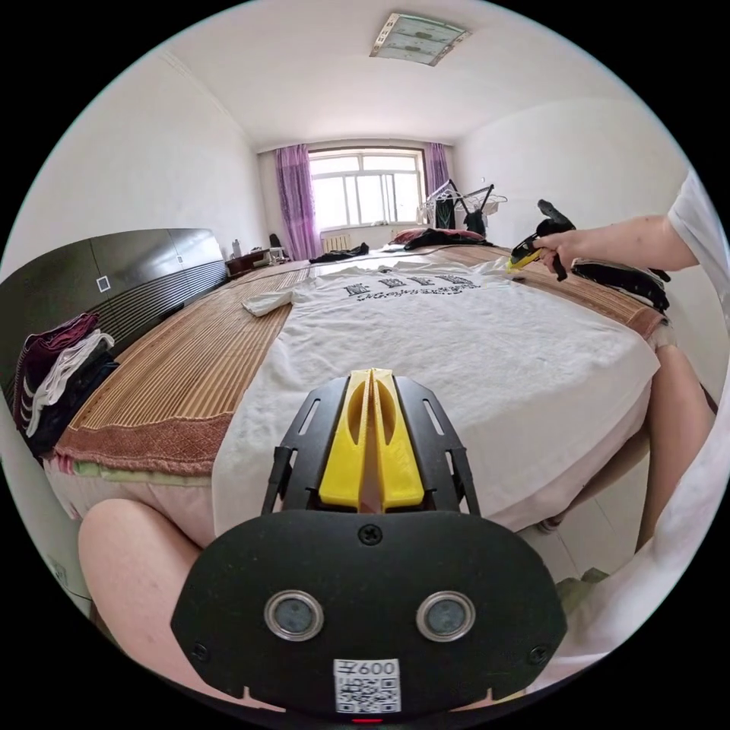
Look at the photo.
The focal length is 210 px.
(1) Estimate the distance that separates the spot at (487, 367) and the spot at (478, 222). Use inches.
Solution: 181.6 in
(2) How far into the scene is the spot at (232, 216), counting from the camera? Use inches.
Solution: 114.5 in
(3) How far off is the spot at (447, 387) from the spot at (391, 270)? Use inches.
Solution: 38.7 in
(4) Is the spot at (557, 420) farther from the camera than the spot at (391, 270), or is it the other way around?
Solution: The spot at (391, 270)
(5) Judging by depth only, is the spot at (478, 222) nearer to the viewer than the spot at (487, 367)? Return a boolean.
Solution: False
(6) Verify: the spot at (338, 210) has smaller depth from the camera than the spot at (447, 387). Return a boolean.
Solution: False
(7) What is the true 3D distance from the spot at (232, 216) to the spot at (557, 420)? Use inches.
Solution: 194.3 in
